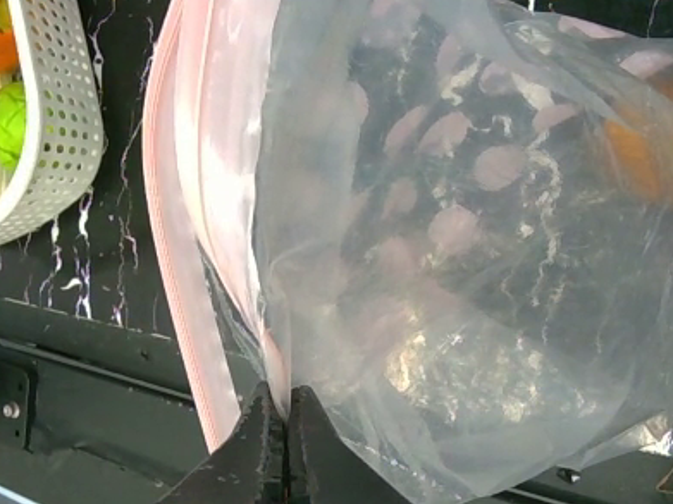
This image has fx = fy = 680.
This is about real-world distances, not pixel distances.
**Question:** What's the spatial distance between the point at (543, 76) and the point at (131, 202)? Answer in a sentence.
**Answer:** Between the point at (543, 76) and the point at (131, 202), the distance is 297 mm.

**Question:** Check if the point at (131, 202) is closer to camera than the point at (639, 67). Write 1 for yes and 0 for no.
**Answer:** 0

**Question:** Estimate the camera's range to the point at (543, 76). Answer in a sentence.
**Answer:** The image puts the point at (543, 76) at a depth of 355 mm.

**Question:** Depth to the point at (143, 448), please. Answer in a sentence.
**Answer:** From where the picture was taken, the point at (143, 448) is about 479 mm away.

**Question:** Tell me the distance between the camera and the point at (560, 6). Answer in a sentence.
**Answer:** The camera is separated from the point at (560, 6) by 363 mm.

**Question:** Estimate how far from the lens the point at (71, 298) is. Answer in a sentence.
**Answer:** The camera depth at the point at (71, 298) is 525 mm.

